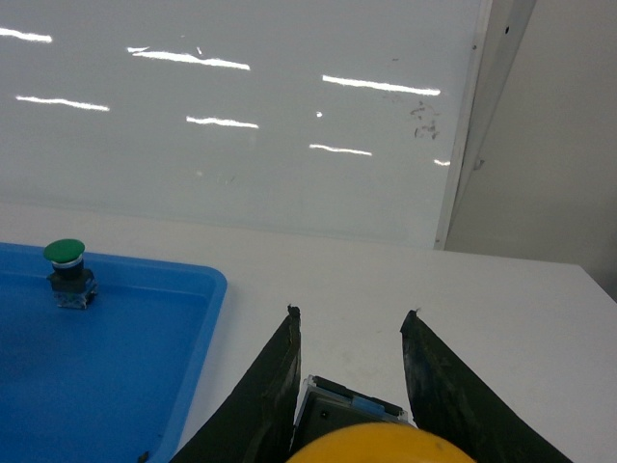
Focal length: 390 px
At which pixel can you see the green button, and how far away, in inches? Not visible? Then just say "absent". <67, 265>, 16 inches
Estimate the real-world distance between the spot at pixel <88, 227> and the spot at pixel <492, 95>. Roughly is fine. 25 inches
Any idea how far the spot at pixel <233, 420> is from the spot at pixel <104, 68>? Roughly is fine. 26 inches
